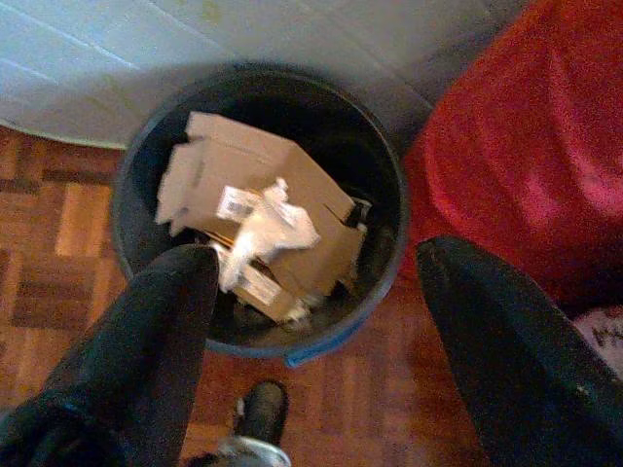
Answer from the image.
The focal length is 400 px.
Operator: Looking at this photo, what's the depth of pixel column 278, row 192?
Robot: Looks like 486 mm.
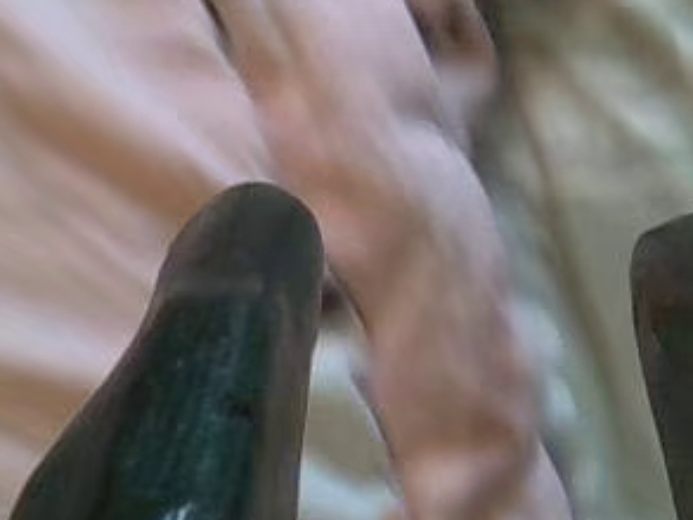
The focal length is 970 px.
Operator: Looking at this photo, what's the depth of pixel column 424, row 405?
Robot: Looks like 213 mm.
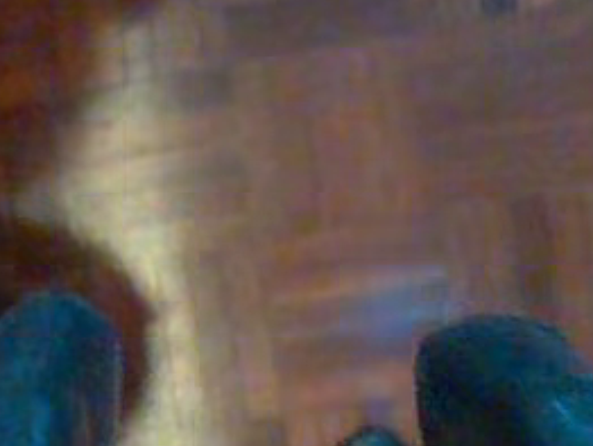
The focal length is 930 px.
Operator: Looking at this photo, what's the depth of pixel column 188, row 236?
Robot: Looks like 687 mm.
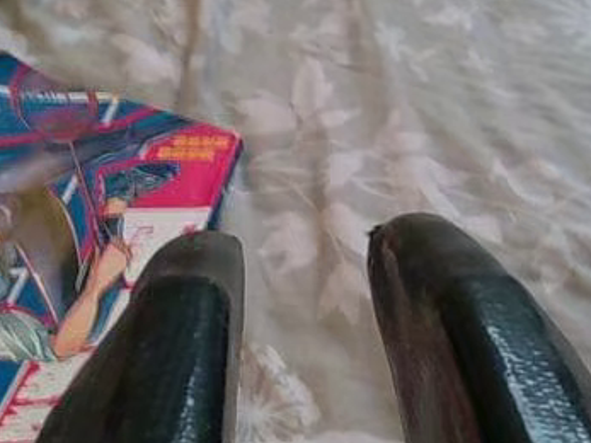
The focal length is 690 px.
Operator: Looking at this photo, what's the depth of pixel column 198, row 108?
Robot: Looks like 391 mm.
